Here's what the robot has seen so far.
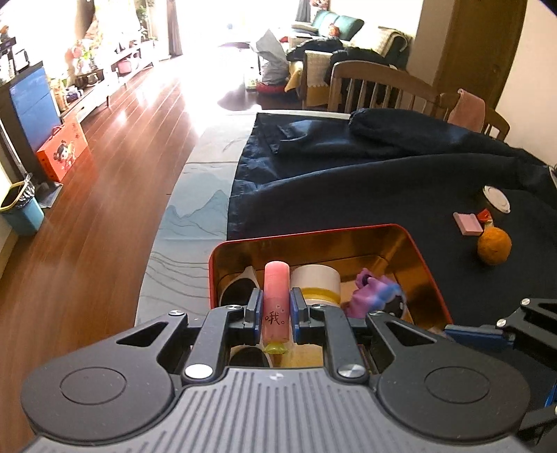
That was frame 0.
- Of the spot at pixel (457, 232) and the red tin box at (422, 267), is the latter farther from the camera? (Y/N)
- N
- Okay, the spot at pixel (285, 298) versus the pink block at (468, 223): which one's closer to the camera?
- the spot at pixel (285, 298)
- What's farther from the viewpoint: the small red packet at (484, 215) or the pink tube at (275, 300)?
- the small red packet
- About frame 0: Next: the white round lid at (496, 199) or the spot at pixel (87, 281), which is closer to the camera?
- the white round lid at (496, 199)
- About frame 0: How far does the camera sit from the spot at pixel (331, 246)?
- around 23.9 centimeters
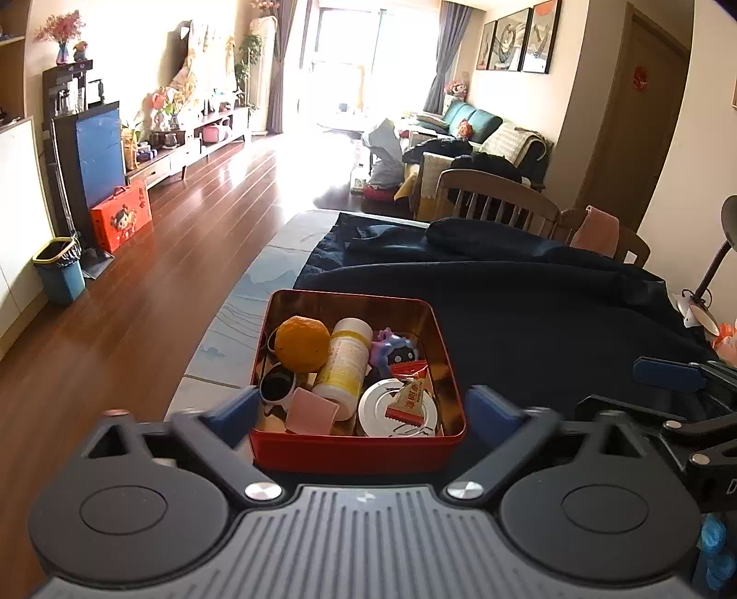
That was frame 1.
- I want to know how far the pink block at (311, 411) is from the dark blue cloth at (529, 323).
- around 36.9 centimeters
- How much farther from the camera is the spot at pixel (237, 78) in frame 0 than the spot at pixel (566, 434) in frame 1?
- 258.6 centimeters
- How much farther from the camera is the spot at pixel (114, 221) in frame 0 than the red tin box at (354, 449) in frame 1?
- 100.1 centimeters
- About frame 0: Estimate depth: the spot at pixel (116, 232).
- around 120.7 centimeters
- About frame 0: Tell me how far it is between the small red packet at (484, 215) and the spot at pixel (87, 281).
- around 144.9 centimeters
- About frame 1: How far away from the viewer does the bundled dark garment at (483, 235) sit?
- around 61.8 centimeters
